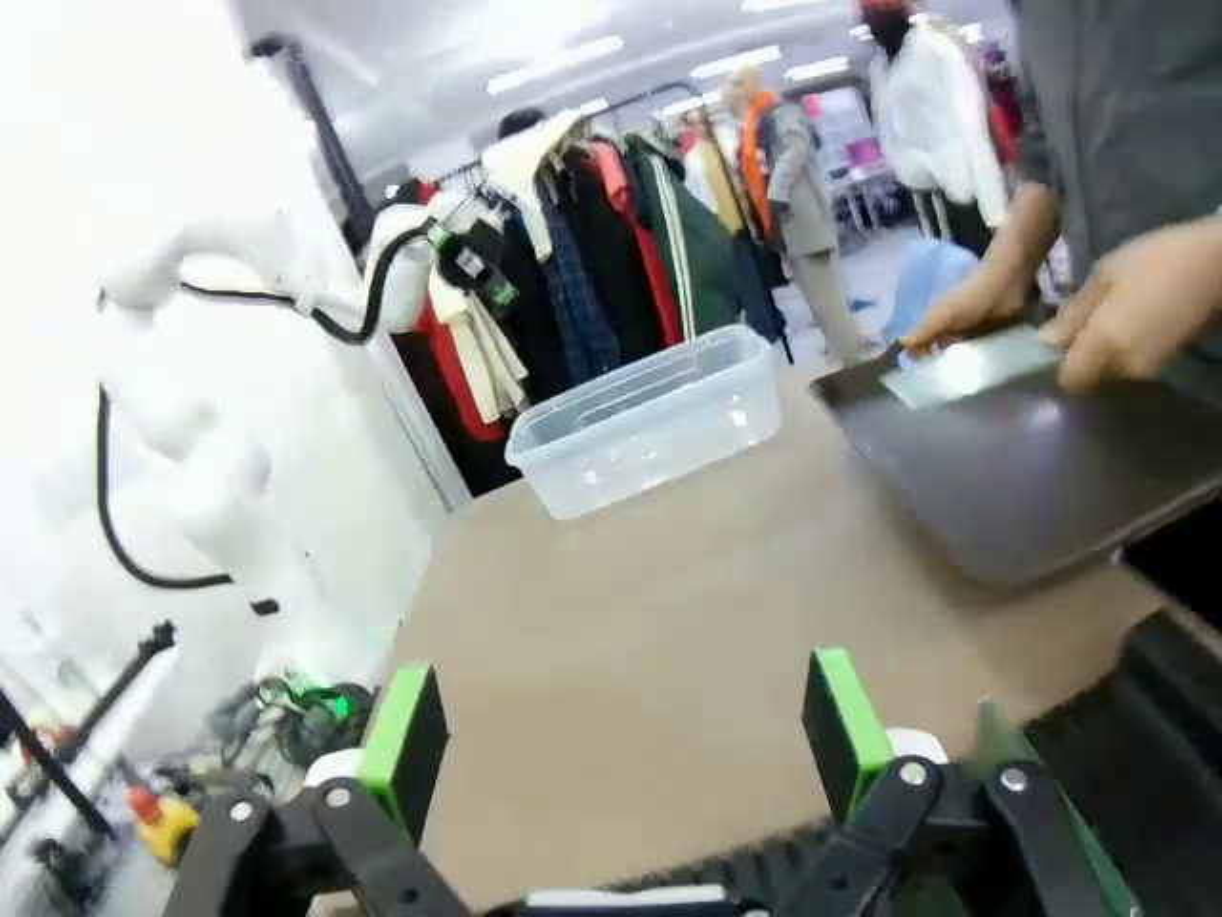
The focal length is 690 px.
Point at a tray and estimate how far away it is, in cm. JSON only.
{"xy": [1012, 470], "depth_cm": 39.9}
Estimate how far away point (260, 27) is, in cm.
217.9
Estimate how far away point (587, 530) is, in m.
0.76
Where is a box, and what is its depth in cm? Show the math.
Position in the image: (648, 423)
Edges: (524, 474), (775, 371)
Apparent span = √((775 − 524)² + (474 − 371)²) = 271 px
Real span ≈ 29.9 cm
Depth = focal length × real span / apparent span = 690 × 29.9 / 271 = 76.1 cm
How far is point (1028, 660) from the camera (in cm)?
33.7
